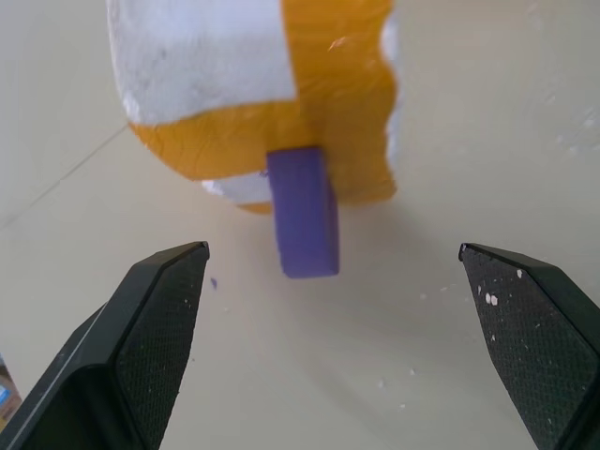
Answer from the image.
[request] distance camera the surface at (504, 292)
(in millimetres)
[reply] 83
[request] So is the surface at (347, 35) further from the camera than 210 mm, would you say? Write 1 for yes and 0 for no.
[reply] 0
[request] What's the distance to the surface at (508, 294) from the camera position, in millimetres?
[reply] 82
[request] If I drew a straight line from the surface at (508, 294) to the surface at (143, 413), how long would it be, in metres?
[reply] 0.078
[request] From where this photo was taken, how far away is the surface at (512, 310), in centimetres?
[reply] 8.0
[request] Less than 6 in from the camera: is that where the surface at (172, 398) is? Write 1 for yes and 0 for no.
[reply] 1
